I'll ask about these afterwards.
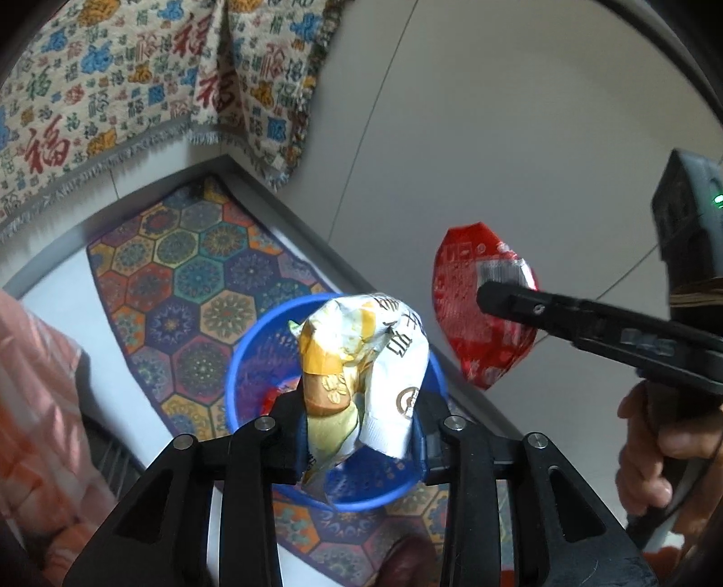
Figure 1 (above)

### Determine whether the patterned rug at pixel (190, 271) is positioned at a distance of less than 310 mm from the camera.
no

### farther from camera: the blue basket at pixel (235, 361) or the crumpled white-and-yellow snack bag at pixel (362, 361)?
blue basket

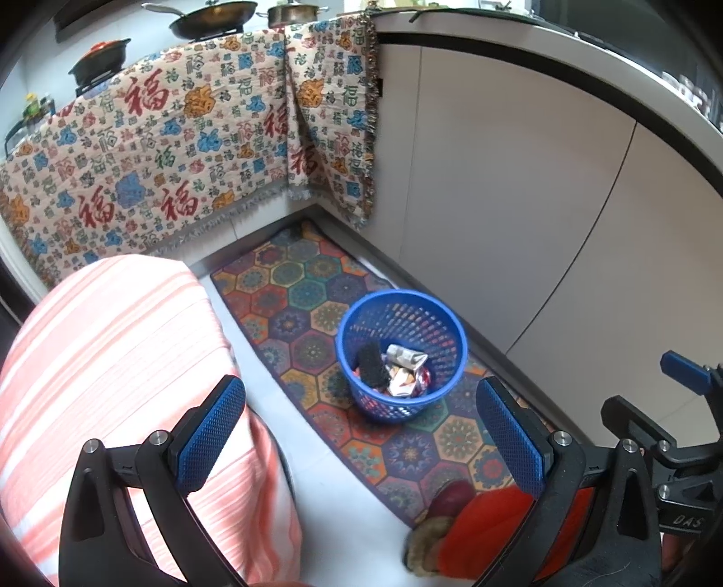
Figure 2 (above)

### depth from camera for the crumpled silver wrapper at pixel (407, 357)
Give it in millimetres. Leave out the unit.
647

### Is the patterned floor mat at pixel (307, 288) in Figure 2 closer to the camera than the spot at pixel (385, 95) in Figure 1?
no

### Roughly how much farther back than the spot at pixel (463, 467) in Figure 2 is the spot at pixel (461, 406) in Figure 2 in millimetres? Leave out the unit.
104

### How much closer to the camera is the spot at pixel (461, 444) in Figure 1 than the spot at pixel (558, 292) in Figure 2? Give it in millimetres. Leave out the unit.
374

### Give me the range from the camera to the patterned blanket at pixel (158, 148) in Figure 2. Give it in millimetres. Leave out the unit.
513

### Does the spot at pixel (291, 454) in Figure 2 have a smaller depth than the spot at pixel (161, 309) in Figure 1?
no

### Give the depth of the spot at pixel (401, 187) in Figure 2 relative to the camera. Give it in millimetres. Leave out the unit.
654

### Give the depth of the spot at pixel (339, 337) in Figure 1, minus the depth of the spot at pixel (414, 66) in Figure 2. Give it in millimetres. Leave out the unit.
-318

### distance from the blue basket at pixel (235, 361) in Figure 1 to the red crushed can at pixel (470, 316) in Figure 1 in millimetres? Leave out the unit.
228

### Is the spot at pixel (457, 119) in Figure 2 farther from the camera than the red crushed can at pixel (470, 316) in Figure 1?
yes

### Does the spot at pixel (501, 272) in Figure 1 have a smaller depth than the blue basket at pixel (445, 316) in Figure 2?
yes

